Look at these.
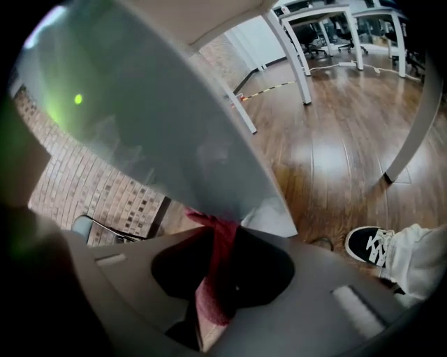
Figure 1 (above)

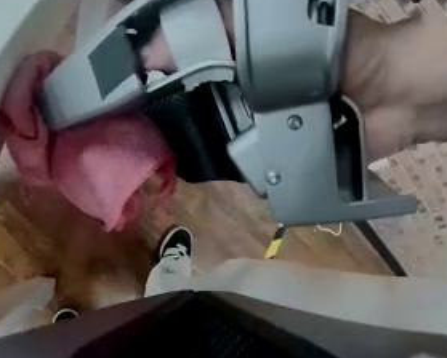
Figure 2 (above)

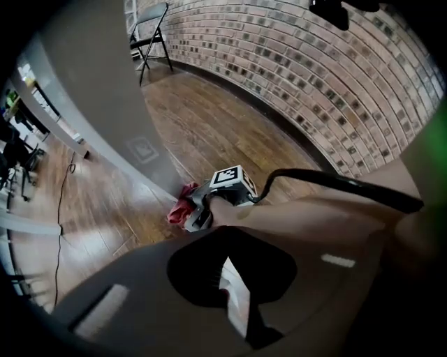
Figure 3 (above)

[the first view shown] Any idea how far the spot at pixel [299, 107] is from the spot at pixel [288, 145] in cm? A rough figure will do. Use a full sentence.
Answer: The vector from the spot at pixel [299, 107] to the spot at pixel [288, 145] has a length of 41 cm.
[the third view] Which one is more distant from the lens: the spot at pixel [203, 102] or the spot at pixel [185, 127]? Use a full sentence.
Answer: Ranking the spot at pixel [203, 102] and the spot at pixel [185, 127] by depth, the farther comes out as the spot at pixel [203, 102].
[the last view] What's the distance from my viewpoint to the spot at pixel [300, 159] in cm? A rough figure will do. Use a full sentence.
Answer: The image puts the spot at pixel [300, 159] at a depth of 59 cm.
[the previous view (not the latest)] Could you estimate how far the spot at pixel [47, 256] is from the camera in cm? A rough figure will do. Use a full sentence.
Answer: As far as I can tell, the spot at pixel [47, 256] is 60 cm from the camera.
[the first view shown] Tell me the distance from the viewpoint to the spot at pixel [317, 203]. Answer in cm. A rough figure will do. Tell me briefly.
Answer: The spot at pixel [317, 203] sits 31 cm from the camera.
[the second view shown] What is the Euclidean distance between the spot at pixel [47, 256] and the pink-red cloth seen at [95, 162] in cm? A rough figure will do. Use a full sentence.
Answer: The spot at pixel [47, 256] and the pink-red cloth seen at [95, 162] sit about 72 cm from each other.
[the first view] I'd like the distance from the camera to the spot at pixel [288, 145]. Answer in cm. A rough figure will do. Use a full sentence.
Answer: The spot at pixel [288, 145] lies at roughly 54 cm from the camera.
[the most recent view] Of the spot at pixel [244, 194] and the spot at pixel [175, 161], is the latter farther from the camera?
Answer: Yes
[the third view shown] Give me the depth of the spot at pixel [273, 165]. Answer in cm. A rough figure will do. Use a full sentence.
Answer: The camera sees the spot at pixel [273, 165] at a depth of 53 cm.
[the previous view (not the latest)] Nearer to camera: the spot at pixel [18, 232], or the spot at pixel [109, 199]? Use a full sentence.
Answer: Of the spot at pixel [18, 232] and the spot at pixel [109, 199], the shallower in depth is the spot at pixel [109, 199].
